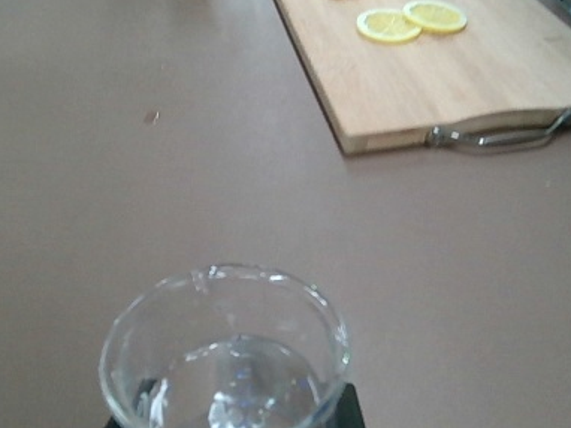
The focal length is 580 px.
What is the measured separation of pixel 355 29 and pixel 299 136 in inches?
5.69

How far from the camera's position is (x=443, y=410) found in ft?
0.889

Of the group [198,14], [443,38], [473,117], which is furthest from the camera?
[198,14]

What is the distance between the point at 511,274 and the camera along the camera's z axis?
0.328 meters

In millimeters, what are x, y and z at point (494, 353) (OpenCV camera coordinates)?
(105, 70, 292)

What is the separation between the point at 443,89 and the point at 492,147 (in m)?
0.061

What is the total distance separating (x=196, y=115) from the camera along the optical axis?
0.449m

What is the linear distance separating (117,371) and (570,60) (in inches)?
17.99

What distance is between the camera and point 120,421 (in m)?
0.125

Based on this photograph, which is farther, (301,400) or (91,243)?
(91,243)

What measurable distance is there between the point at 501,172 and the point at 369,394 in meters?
0.193

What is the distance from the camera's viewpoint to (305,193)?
0.381 meters

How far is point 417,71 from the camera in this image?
45.7cm

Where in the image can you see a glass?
[224, 388]

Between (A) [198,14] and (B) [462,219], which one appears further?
(A) [198,14]

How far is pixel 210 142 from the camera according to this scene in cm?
42.3

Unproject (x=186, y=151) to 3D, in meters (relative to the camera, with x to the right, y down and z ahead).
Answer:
(-0.072, -0.045, 0.416)

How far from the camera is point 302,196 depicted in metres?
0.379
